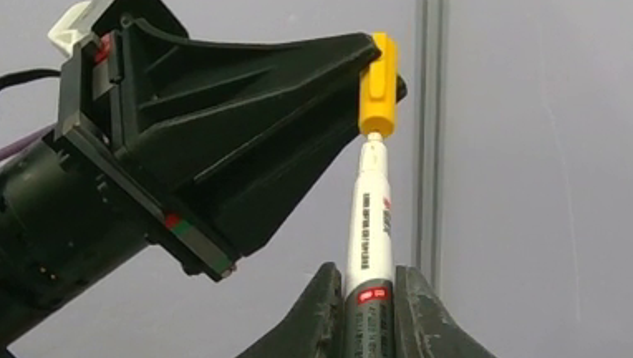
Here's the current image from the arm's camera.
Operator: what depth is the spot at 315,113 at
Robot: approx. 9.3 inches
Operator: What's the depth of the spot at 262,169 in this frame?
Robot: approx. 9.6 inches
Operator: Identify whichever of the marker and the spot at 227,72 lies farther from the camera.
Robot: the spot at 227,72
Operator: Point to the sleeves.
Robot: I don't see any sleeves in this image.
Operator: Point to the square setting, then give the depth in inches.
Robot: This photo doesn't show any square setting.
